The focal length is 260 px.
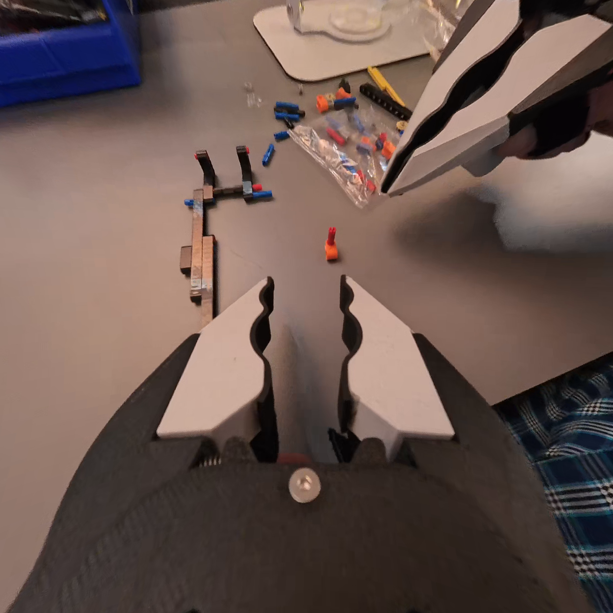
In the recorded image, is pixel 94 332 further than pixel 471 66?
Yes

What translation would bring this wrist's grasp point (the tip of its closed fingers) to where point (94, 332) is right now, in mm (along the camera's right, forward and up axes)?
(-145, 24, -33)

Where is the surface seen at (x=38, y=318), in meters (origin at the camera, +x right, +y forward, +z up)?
(-0.187, 0.179, -0.008)

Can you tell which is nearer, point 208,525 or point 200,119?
point 208,525

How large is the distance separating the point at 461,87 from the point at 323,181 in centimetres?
11.1

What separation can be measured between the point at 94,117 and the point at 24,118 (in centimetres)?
7.1

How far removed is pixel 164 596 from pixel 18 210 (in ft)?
1.014

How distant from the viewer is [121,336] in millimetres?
175

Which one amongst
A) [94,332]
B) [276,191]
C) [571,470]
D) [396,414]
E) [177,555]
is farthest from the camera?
[276,191]

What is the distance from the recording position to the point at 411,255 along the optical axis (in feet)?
0.653

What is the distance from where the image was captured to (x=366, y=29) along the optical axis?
0.306 meters

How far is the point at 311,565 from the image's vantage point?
0.131 ft

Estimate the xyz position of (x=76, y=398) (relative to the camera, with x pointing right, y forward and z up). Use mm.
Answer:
(-142, 159, -57)

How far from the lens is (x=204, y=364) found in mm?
80

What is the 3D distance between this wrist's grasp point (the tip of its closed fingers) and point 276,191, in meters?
0.114

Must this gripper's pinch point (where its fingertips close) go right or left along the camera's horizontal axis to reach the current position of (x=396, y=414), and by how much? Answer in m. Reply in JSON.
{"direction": "right", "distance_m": 0.023}

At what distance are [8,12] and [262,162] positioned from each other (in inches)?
10.10

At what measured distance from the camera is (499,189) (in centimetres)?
22.5

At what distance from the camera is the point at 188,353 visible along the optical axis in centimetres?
8.4

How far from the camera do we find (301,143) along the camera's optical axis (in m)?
0.238

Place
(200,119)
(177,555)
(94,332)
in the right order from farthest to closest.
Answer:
(200,119), (94,332), (177,555)

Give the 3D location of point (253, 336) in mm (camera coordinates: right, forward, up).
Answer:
(-19, 93, -11)

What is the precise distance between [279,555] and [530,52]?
209 millimetres

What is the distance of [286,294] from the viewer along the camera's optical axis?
0.611ft

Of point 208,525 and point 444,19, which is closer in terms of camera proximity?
point 208,525

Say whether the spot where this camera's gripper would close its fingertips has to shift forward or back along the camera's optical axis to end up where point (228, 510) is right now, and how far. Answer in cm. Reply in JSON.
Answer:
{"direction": "back", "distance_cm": 10.6}

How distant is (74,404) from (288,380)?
0.432ft
